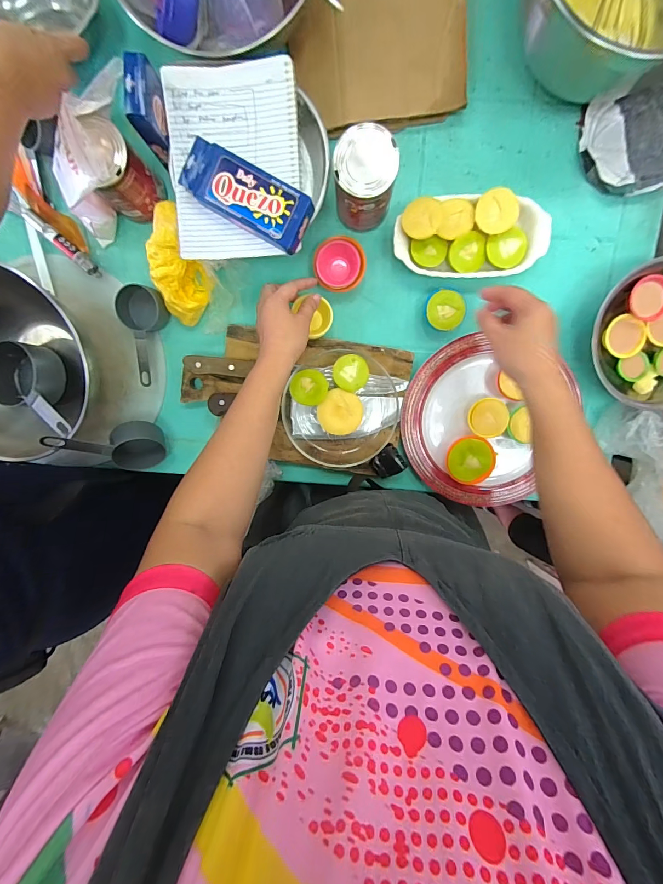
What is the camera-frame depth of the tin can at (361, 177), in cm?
42.9
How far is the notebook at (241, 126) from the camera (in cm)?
41.5
